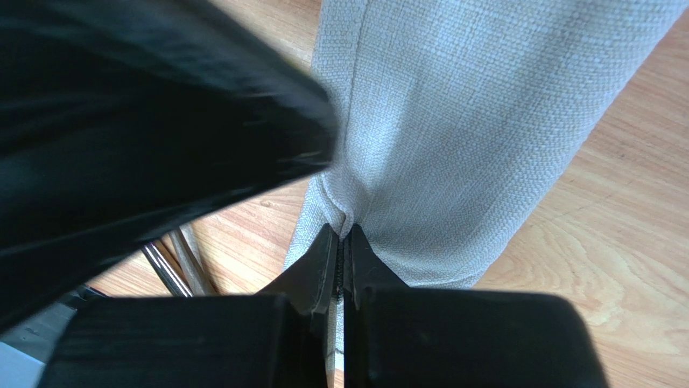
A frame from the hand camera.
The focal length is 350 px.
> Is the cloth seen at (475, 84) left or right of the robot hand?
Right
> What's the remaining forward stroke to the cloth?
Approx. 0.6 centimeters
